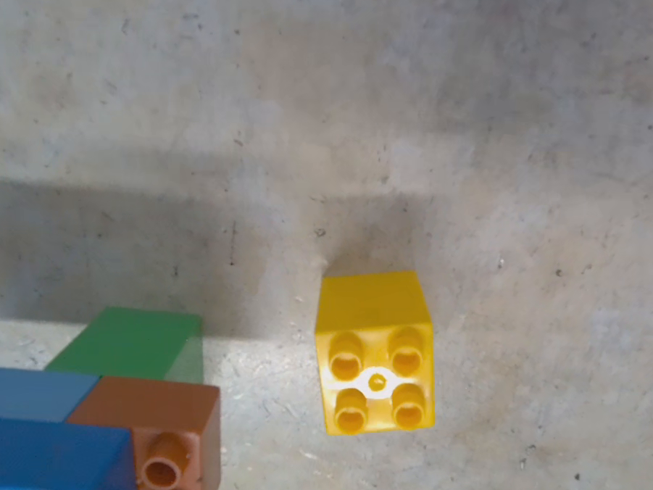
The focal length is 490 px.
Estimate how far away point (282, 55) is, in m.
0.140
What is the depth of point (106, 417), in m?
0.119
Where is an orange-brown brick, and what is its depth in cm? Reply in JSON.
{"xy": [171, 414], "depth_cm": 12.3}
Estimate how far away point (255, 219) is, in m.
0.157
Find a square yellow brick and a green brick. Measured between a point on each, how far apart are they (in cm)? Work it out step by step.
Square yellow brick: at (374, 335), depth ≈ 13.1 cm
Green brick: at (147, 344), depth ≈ 15.0 cm
Gap across the image ≈ 7.0 cm
Depth gap = 15.0 - 13.1 = 1.9 cm
Distance = √(gap across the image² + depth gap²) = √(7.0² + 1.9²) = 7.3 cm
